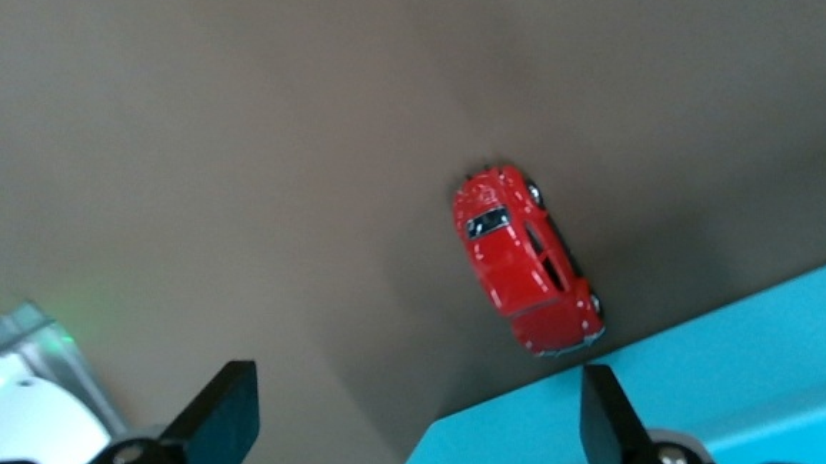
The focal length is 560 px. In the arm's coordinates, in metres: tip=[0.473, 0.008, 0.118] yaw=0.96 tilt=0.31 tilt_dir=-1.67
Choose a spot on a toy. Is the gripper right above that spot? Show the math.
Toy: pixel (525, 279)
Where the gripper would land: (493, 249)
Gap right in the picture ≈ 0.015 m
Gap up in the picture ≈ -0.013 m
Picture right, in the arm's axes = (cos(yaw), sin(yaw)) = (cos(0.96), sin(0.96)) = (0.574, 0.819)
Picture up, in the arm's axes = (-sin(yaw), cos(yaw)) = (-0.819, 0.574)
Move = gap right × picture right + gap up × picture up = 0.015 × (0.574, 0.819) + (-0.013) × (-0.819, 0.574) = (0.019, 0.005) m
Target = tip + move = (0.473, 0.008) + (0.019, 0.005) = (0.492, 0.013) m
Distance to move = √(0.019² + 0.005²) = 0.01965 m
Lined up (within 0.02 m)? 0.01965 < 0.02, so yes
